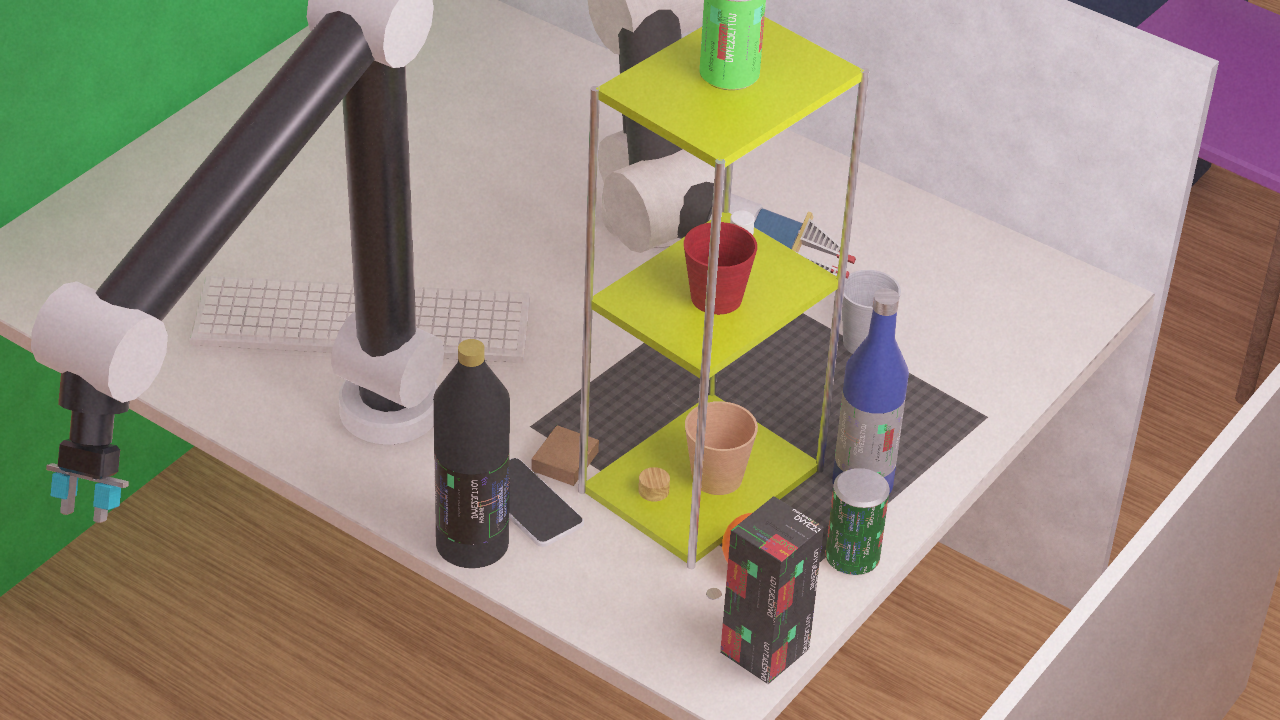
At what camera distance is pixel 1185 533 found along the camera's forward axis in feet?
10.45

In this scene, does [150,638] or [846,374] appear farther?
[150,638]

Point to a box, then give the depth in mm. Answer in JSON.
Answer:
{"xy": [771, 589], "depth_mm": 2936}

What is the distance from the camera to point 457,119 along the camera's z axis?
3.83m

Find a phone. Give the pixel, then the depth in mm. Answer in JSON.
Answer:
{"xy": [539, 507], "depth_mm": 3224}

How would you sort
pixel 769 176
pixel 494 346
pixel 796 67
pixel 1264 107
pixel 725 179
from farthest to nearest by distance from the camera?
pixel 1264 107 → pixel 769 176 → pixel 494 346 → pixel 725 179 → pixel 796 67

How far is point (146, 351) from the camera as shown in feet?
9.09

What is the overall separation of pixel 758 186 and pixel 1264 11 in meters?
1.19

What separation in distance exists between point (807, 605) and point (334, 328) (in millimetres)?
801

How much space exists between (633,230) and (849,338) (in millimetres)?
341

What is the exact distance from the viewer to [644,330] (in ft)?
9.90

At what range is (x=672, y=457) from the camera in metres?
3.29

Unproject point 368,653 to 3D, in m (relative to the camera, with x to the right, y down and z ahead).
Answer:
(-0.401, 0.434, 3.901)

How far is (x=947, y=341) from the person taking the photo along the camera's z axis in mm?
3501

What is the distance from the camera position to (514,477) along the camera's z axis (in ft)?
10.70

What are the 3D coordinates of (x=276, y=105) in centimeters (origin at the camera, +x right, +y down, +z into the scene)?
(-39.3, -27.5, 285.4)

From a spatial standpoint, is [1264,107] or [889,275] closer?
[889,275]

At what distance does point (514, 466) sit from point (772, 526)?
0.46 m

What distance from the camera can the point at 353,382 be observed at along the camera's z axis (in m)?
3.29
